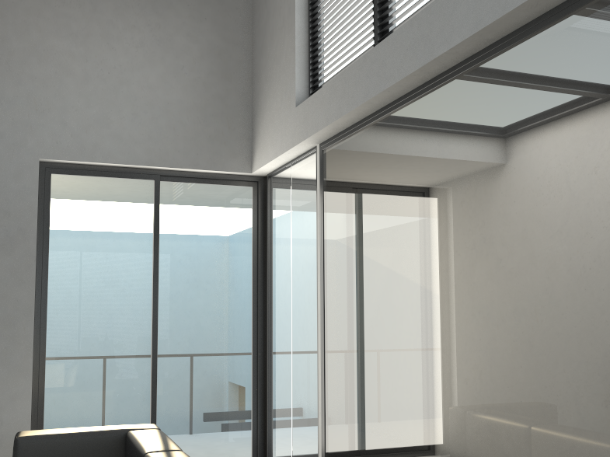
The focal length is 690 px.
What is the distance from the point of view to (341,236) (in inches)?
191

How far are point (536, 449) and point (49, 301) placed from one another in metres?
4.18

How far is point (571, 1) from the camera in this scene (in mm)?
2850

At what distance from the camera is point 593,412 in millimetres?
2644

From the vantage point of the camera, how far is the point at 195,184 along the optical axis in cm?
629

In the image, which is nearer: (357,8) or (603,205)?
(603,205)

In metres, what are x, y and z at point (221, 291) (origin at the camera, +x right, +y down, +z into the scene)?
(-0.77, 0.57, 6.27)

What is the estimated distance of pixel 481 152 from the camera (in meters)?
3.37

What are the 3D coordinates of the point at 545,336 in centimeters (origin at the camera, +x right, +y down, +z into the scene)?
(101, 45, 290)

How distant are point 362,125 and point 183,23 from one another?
2.54 meters

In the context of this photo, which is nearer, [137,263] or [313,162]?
[313,162]

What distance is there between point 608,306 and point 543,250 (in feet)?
1.34

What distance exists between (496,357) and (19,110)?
4383mm

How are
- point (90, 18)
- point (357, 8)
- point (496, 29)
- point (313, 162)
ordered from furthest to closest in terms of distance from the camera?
point (90, 18)
point (313, 162)
point (357, 8)
point (496, 29)

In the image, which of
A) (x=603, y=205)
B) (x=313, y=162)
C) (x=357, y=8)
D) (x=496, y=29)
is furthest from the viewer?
(x=313, y=162)

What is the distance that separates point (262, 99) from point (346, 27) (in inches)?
58.1

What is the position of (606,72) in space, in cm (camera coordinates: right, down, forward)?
(114, -59, 267)

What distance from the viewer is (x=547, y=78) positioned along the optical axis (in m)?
2.97

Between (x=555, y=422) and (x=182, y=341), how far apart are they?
389 centimetres

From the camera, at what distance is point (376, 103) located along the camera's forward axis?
426 centimetres

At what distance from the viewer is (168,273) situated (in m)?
6.10

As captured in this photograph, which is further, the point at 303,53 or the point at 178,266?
the point at 178,266

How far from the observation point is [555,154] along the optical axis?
9.52 ft
